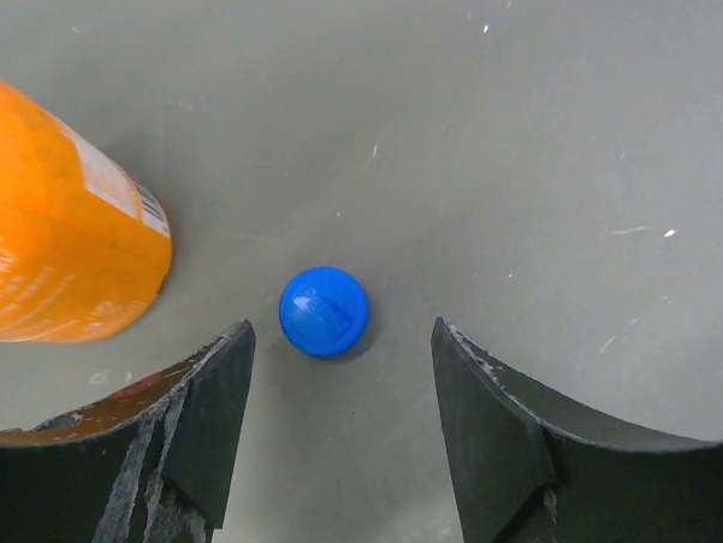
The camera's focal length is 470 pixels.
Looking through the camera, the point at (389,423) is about 16.0 cm away.
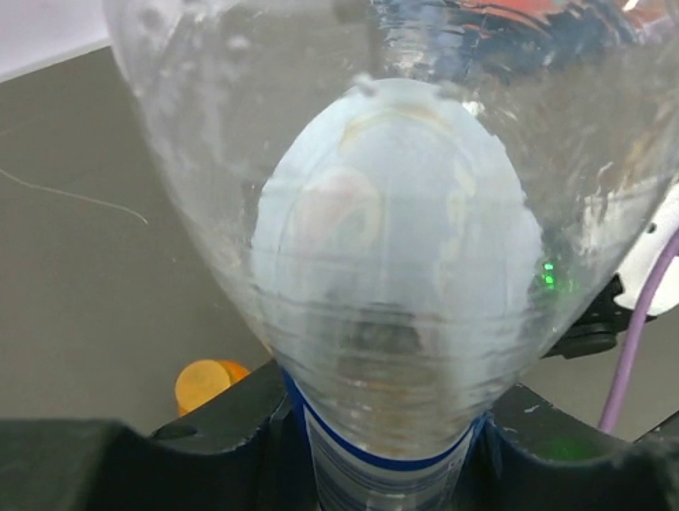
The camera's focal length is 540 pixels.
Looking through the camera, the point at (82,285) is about 55.2 cm away.
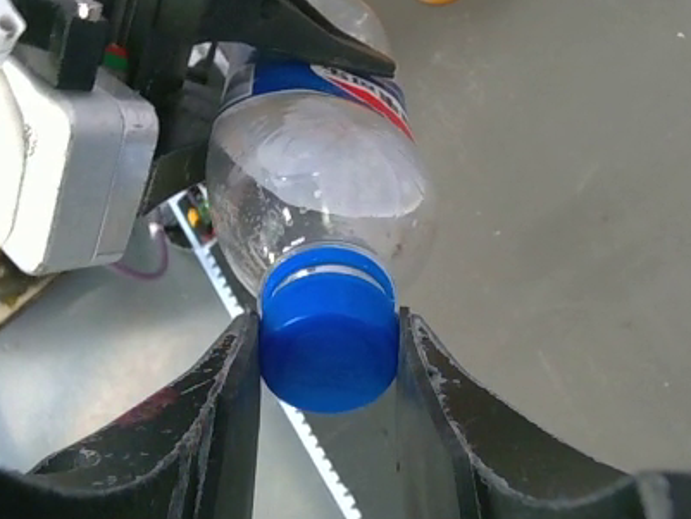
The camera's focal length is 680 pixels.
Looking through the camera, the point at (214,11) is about 18.4 cm away.
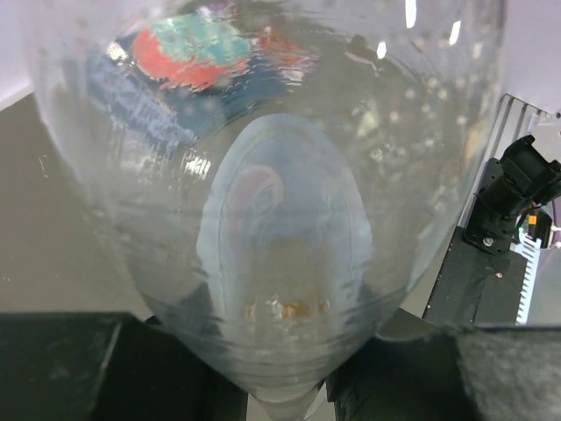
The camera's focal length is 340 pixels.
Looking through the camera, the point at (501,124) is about 67.6 cm away.
